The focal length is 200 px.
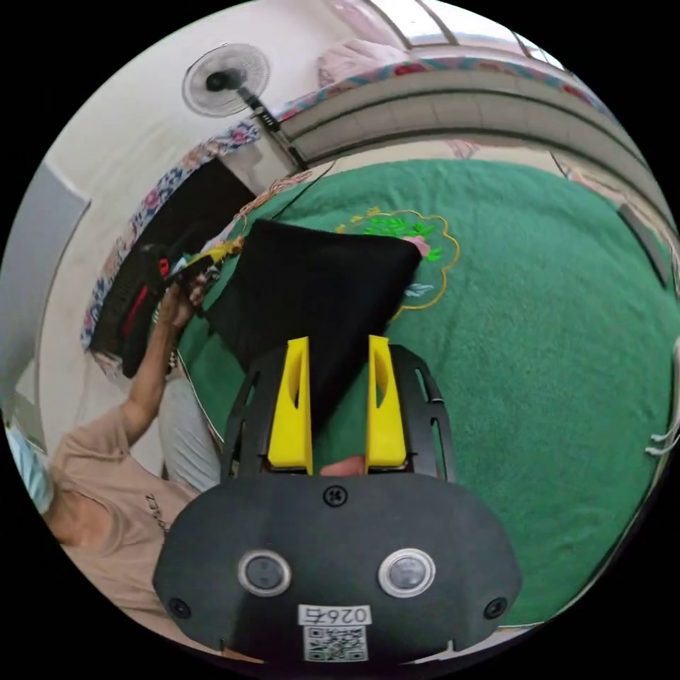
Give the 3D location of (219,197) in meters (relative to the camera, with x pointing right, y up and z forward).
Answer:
(-0.852, 1.047, 1.013)

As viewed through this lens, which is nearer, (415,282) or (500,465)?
(500,465)

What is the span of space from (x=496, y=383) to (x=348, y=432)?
0.626 ft

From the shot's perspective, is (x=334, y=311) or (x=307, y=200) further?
(x=307, y=200)

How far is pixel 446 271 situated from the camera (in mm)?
261

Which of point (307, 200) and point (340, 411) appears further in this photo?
point (307, 200)

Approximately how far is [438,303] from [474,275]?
0.244 ft

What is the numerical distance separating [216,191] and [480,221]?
5.167 ft

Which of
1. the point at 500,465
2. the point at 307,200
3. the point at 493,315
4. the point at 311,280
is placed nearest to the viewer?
the point at 500,465

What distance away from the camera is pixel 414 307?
0.865 feet

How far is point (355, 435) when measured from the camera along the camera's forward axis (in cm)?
24.0

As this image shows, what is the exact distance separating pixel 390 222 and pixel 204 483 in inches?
31.01

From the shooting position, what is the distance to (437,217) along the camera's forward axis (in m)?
0.306

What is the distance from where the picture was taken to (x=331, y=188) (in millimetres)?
535

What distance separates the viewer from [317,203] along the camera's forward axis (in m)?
0.544

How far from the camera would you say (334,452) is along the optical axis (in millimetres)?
243

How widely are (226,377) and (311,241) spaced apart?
35.7 cm

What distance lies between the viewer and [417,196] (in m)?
0.349

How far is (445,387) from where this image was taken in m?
0.209

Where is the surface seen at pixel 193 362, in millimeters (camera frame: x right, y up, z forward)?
(-498, -51, 564)

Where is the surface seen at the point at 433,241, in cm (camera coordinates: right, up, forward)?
(16.0, 18.2, 29.4)

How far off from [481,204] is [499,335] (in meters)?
0.281

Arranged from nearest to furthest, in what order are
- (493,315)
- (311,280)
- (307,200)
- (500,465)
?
(500,465), (493,315), (311,280), (307,200)
